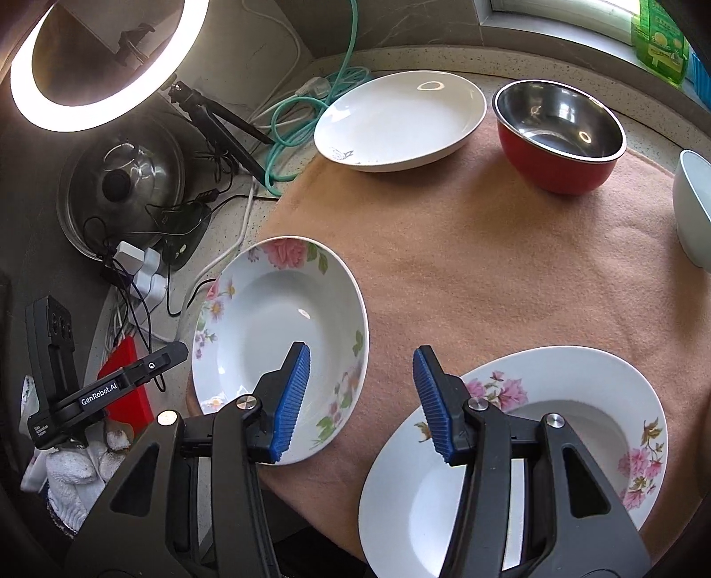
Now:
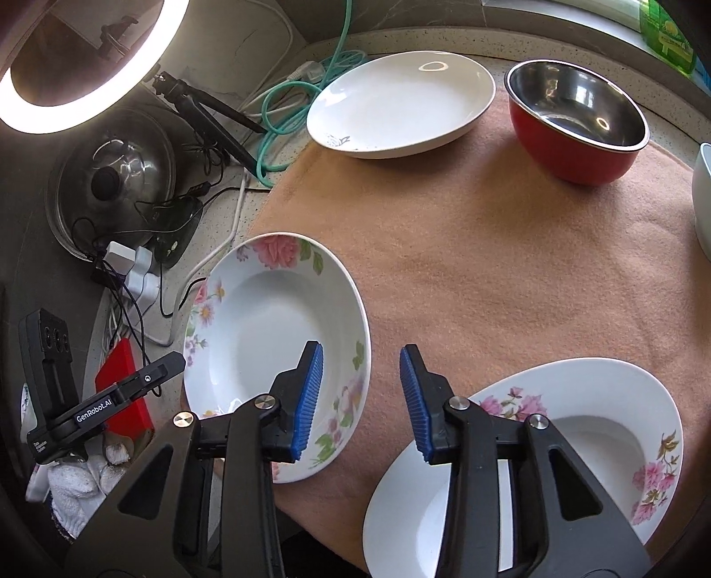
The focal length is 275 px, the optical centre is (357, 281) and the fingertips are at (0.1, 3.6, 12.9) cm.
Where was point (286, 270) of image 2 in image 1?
[294, 270]
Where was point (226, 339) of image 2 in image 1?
[235, 333]
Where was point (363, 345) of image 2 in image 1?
[362, 336]
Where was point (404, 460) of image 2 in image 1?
[396, 442]
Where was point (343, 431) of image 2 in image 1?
[342, 411]
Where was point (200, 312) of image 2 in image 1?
[211, 308]
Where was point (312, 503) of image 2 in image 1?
[310, 489]
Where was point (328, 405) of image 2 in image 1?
[330, 390]
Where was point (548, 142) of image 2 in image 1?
[530, 157]
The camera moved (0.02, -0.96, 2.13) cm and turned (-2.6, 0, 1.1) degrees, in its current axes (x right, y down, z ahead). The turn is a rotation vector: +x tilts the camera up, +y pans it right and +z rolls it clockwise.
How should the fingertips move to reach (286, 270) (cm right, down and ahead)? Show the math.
Same point in image 1: (294, 270)
Lens distortion: small
Without the rotation = (294, 270) rotated by (2.6, 0, -1.1) degrees = (294, 259)
Shift in y = 259 - 270 = -11 px
Pixels from centre = 259 - 281 = -22 px
Depth = (focal length * move down - pixels from centre * move ahead) / shift = (275 * (-0.96) - (-22) * 2.13) / (-11) = (-264 - (-46.86)) / (-11) = -217.14 / (-11) = 19.7 cm
Right of the camera ≈ -5.2 cm
Down from the camera ≈ -0.9 cm
Offset = (right, down, depth) - fingertips = (-5.2, -0.9, 19.7) - (0.1, 3.6, 12.9) = (-5.3, -4.5, 6.8) cm
Would closing now pinch that exact spot? no
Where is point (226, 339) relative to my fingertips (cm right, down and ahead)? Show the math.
Same point in image 1: (235, 333)
Lens distortion: significant, but it mostly cancels in the depth
Without the rotation = (235, 333) rotated by (2.6, 0, -1.1) degrees = (237, 322)
Shift in y = 322 - 339 = -17 px
Pixels from centre = 322 - 281 = 41 px
Depth = (focal length * move down - pixels from centre * move ahead) / shift = (275 * (-0.96) - 41 * 2.13) / (-17) = (-264 - 87.33) / (-17) = -351.33 / (-17) = 20.7 cm
Right of the camera ≈ -11.0 cm
Down from the camera ≈ 4.8 cm
Offset = (right, down, depth) - fingertips = (-11.0, 4.8, 20.7) - (0.1, 3.6, 12.9) = (-11.1, 1.2, 7.8) cm
Would closing now pinch that exact spot? no
